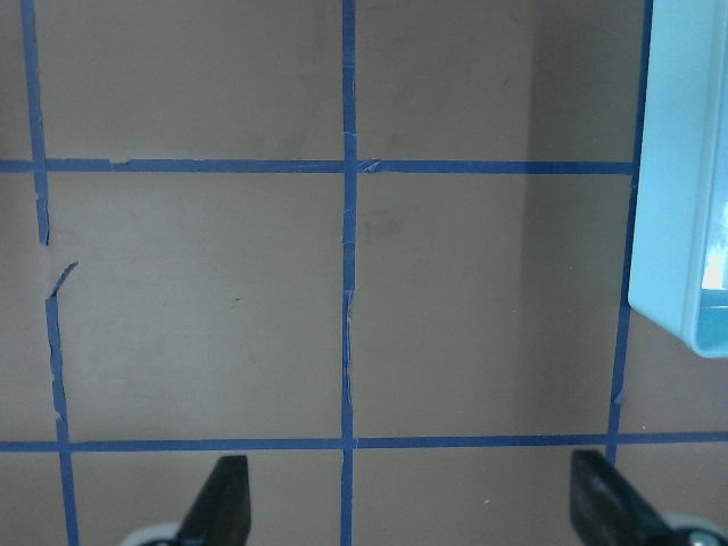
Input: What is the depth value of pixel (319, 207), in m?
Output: 0.430 m
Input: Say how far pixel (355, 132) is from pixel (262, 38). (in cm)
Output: 10.1 cm
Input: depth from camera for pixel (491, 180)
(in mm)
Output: 432 mm
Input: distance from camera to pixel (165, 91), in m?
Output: 0.410 m
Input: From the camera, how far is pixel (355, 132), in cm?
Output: 42.1 cm
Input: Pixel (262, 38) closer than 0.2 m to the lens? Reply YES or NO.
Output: NO
